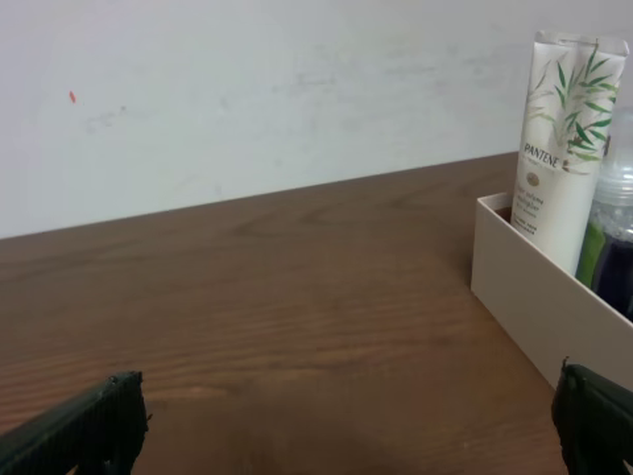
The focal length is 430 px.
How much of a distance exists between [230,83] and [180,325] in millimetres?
308

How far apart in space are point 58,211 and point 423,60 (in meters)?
0.529

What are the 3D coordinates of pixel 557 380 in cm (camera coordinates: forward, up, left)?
(27.3, -9.5, -15.9)

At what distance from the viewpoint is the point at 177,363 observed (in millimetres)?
352

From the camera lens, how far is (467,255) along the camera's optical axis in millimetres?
427

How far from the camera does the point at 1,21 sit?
47.9 cm

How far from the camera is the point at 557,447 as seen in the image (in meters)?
0.246

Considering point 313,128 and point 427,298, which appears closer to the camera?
point 427,298

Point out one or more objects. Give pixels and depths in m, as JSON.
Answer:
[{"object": "white tube", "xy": [565, 139], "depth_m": 0.242}]

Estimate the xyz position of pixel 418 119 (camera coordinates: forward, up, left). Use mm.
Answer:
(597, 167, -145)

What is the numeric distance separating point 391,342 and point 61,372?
27.2cm

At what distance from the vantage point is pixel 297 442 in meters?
0.275

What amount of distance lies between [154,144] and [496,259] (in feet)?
1.465

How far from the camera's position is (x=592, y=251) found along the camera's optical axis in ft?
0.906

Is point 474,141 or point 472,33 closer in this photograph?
point 472,33

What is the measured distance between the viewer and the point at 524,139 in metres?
0.274

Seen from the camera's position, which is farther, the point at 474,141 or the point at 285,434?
the point at 474,141

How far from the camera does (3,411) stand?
1.097ft
